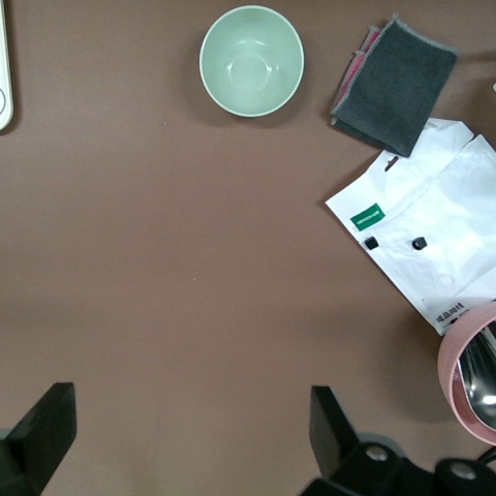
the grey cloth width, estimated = 10.3 centimeters
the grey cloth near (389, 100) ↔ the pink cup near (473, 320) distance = 30.6 centimeters
